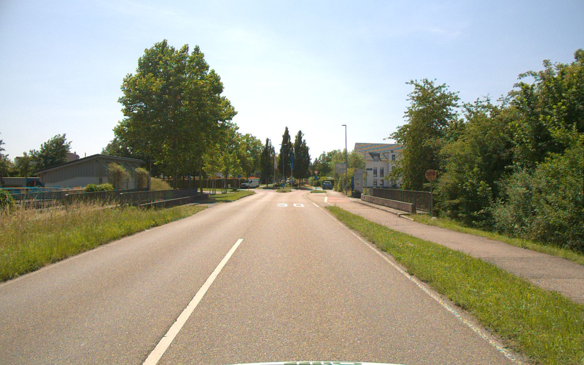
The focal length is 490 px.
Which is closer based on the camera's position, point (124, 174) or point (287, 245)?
point (287, 245)

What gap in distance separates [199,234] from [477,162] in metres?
11.8

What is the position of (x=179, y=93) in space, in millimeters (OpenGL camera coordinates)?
(-9520, 6681, -40044)

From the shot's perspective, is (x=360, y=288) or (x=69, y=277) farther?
(x=69, y=277)

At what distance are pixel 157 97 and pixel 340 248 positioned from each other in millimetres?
30391

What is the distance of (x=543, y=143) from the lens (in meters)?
18.0

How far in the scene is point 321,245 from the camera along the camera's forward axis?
37.5 feet

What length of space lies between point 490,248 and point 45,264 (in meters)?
9.94

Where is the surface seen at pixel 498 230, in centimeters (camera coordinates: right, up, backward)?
(730, -175, -1776)

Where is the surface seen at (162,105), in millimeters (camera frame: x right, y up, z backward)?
(-10324, 5399, -37718)

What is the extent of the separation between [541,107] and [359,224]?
8788mm

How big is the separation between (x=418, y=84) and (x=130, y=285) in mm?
34152

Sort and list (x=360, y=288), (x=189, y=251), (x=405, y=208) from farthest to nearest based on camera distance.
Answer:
(x=405, y=208)
(x=189, y=251)
(x=360, y=288)

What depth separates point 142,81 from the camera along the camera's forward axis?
127 feet

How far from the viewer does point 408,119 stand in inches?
1461

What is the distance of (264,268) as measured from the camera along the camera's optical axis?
27.5 ft

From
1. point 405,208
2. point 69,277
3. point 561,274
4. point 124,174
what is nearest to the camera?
point 69,277

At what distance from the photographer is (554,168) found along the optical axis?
14502mm

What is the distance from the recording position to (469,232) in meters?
16.1

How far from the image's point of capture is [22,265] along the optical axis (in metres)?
8.26

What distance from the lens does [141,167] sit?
205 ft

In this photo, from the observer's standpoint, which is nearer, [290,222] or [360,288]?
[360,288]

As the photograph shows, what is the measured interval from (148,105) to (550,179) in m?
33.8
